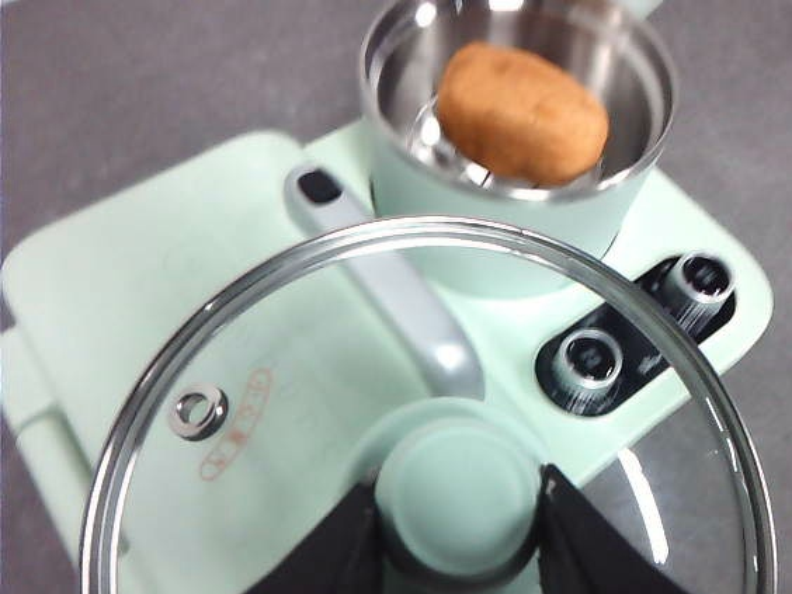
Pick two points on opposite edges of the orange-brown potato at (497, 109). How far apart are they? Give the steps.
Real size ≈ 8.8 cm
Opposite edges: (438, 91), (604, 143)
Size in pixels = √((604 - 438)² + (143 - 91)²) = 174 px
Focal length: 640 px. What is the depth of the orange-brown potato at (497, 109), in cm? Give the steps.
Depth = focal length · real size / size in pixels = 640 · 8.8 / 174 = 32.4 cm
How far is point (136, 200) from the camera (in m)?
0.333
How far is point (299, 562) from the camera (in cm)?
8.8
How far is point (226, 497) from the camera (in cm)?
26.6
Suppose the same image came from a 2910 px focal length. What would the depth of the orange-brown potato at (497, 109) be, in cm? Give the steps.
Depth = focal length · real size / size in pixels = 2910 · 8.8 / 174 = 147.2 cm
